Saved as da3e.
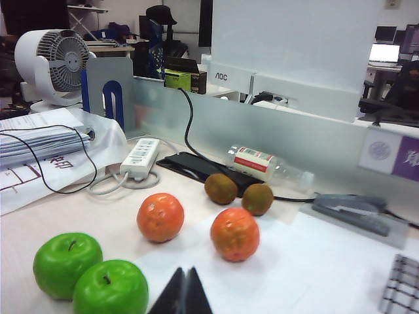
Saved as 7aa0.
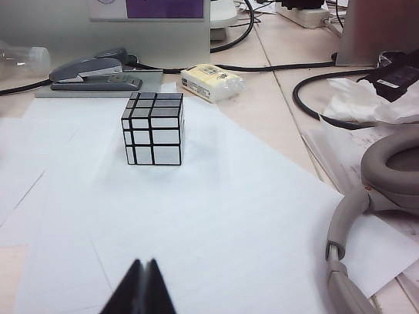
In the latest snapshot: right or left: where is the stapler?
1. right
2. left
2
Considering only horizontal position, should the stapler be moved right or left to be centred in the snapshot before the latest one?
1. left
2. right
1
